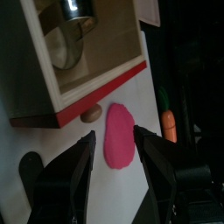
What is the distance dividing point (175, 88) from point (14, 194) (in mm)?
529

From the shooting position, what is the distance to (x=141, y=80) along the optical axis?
1.038ft

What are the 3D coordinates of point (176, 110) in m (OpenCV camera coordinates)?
(0.238, -0.009, 0.510)

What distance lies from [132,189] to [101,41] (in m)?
0.205

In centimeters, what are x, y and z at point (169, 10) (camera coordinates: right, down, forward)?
(22.0, -30.1, 52.6)

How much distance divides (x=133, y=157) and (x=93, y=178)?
0.318ft

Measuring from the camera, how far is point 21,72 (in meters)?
0.076

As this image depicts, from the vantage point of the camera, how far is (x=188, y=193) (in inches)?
2.81

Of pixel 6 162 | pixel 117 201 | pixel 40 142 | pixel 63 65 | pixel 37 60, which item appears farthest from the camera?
pixel 117 201

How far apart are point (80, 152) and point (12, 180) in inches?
2.98

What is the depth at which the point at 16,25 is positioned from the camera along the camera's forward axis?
64mm

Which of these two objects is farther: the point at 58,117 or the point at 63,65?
the point at 63,65

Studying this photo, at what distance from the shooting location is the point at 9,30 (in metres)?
0.071

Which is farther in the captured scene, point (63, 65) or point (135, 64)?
point (63, 65)

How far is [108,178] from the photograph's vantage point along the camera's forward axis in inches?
8.27

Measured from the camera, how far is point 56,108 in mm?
62

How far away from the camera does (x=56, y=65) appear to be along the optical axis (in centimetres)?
15.4
